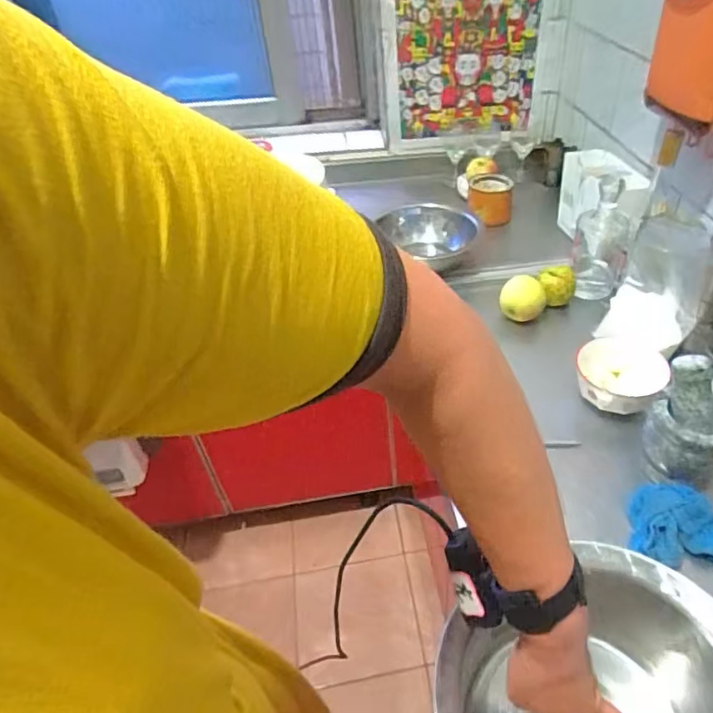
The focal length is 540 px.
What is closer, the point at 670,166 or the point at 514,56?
the point at 670,166

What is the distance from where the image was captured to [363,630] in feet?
4.16

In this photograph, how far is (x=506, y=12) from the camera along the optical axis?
115.6cm

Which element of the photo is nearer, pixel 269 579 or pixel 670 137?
pixel 670 137

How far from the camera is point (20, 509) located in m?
0.19

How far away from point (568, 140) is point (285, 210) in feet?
3.97

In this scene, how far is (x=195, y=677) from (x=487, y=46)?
1.28 metres

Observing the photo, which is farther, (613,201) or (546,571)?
(613,201)

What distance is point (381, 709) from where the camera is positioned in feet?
3.68

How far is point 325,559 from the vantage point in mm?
1402

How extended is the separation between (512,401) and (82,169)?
21.5 cm

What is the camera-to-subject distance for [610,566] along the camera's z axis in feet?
1.43

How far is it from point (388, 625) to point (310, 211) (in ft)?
4.18

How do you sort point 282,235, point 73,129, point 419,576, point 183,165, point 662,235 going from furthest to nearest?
point 419,576
point 662,235
point 282,235
point 183,165
point 73,129

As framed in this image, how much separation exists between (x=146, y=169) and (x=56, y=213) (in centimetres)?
2.9

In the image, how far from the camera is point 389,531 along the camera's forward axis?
1.41m

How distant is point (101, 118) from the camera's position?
0.17 m

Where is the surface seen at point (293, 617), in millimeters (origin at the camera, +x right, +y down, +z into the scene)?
(-152, 661, 1333)

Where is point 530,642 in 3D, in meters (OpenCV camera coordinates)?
(0.119, 0.195, 0.338)

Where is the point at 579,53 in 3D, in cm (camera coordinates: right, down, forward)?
(48.2, -63.9, 116.1)

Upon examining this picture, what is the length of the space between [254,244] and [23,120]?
0.07 meters

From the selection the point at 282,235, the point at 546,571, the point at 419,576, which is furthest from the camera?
the point at 419,576

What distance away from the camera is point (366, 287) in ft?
0.77
